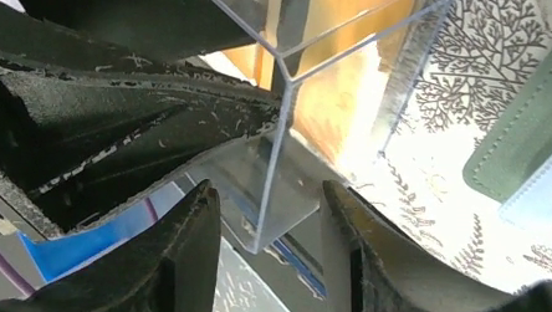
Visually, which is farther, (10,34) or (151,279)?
(10,34)

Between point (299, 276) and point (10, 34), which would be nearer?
point (10, 34)

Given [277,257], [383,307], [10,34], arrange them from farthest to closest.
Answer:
[277,257] → [10,34] → [383,307]

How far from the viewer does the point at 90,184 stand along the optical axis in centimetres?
16.8

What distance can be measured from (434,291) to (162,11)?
0.14 metres

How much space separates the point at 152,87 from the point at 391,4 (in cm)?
7.0

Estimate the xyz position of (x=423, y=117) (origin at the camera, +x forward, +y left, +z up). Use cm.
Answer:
(18.1, -5.0, 1.3)

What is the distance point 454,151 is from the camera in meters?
0.18

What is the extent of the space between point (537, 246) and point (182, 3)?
14.0 centimetres

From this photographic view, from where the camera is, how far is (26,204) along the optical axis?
0.15 m

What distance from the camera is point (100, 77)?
13.2cm

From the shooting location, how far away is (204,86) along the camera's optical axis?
0.489ft

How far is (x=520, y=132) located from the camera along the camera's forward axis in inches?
5.22

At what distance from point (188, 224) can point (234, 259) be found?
1.015 feet

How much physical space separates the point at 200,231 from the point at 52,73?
0.05m

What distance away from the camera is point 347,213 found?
4.49 inches

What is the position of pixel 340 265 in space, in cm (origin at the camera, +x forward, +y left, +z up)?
(10.5, -1.2, -2.1)

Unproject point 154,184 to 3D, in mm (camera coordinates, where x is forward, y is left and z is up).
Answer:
(169, 38, -9)

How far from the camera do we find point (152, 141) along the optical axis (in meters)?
0.16

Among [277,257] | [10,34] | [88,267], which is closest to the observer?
[88,267]

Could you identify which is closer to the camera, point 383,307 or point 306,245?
point 383,307

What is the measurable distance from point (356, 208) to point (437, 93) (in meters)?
0.07

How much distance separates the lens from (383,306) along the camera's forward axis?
68 millimetres
